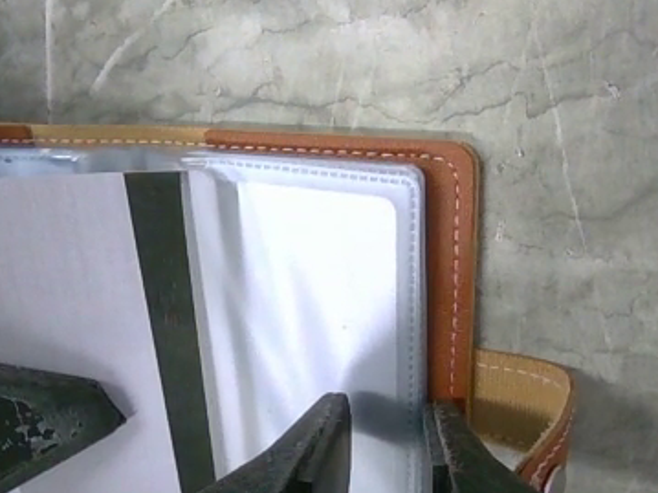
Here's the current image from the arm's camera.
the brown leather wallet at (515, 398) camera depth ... 5.8 inches
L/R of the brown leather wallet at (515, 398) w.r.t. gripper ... Right
